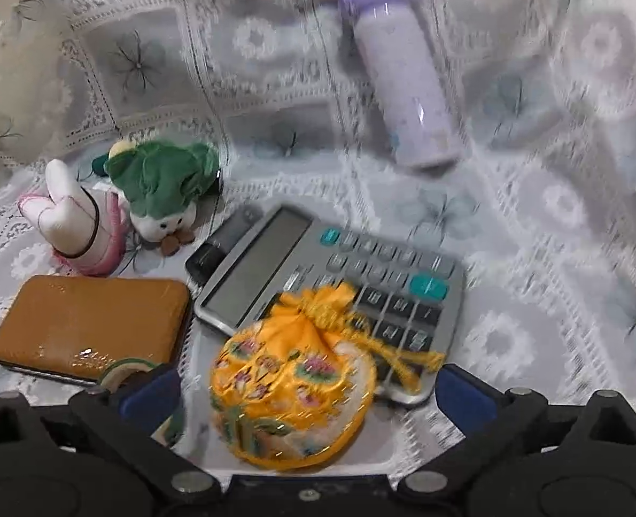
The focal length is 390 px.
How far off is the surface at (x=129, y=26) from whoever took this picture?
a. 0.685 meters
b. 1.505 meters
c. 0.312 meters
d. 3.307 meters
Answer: c. 0.312 meters
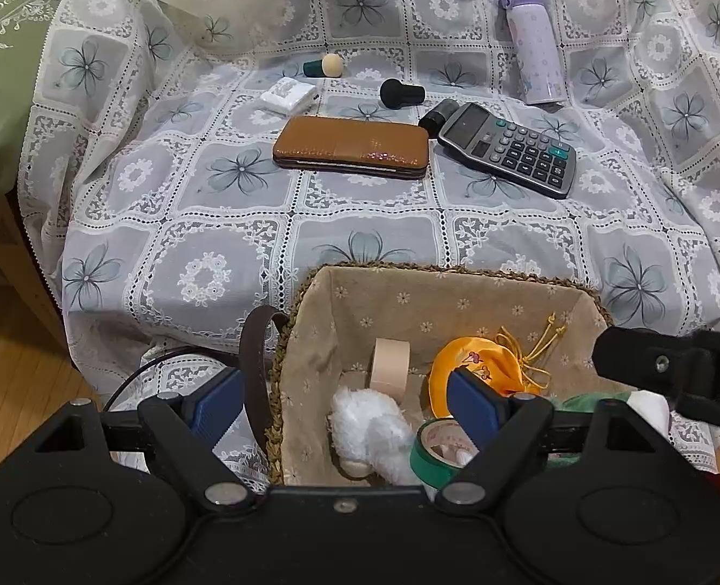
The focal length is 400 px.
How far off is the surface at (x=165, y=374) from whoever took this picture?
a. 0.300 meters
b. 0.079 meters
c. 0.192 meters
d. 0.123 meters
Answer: a. 0.300 meters
